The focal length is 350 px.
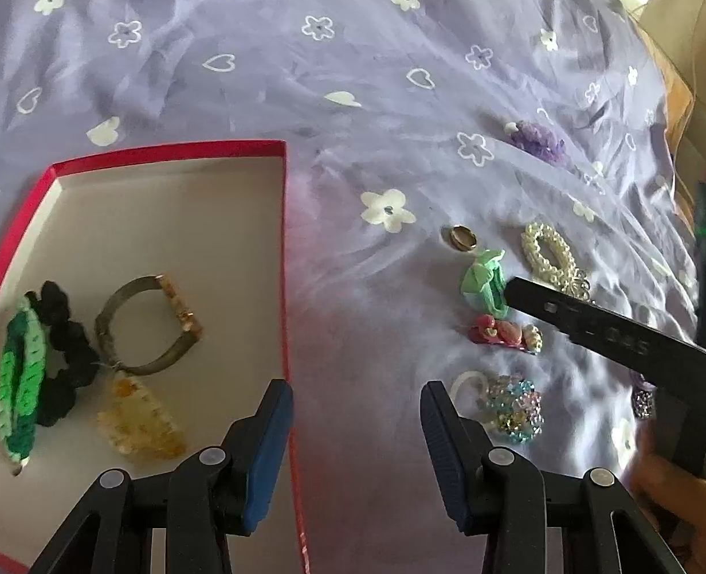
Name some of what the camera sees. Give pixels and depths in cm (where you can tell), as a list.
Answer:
- green bracelet (20, 375)
- metal bangle (142, 324)
- red-rimmed box (165, 149): 22.7 cm
- amber clip (141, 428): 12.5 cm
- black scrunchie (66, 336): 14.1 cm

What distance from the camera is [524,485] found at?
0.062m

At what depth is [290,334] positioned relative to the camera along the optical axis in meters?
0.188

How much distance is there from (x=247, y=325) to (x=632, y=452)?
0.920 ft

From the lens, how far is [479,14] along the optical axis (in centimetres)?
37.8

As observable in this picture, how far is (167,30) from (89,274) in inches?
12.67

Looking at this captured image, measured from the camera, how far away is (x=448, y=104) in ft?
1.257

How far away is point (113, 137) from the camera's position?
10.09 inches

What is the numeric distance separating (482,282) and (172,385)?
0.639ft

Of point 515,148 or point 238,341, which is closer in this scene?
point 238,341

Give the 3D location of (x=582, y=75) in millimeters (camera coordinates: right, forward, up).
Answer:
(400, 440, 376)

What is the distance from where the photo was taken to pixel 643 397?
210 millimetres

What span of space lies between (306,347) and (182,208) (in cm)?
13.4

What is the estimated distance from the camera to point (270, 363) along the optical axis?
175mm

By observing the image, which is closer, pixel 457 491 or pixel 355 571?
pixel 457 491

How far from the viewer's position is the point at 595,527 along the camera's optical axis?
0.151ft

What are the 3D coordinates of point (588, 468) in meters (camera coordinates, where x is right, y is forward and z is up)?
(0.148, 0.164, -0.112)

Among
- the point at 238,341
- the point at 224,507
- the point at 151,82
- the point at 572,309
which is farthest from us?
the point at 151,82
